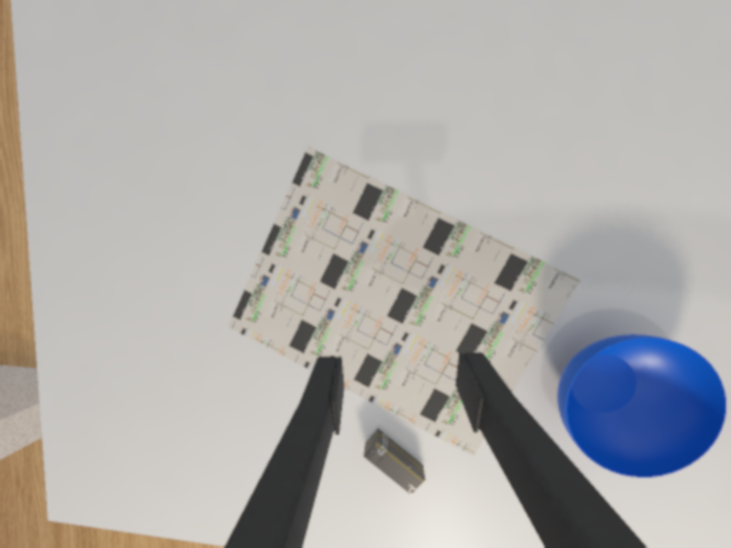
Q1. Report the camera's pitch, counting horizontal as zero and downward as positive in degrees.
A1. 83°.

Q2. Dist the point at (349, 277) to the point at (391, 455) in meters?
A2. 0.184 metres.

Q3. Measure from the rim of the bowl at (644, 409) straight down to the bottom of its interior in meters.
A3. 0.042 metres.

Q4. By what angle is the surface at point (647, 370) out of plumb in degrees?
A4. 56°.

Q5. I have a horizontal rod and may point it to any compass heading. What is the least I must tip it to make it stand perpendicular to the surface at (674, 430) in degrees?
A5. 32°.

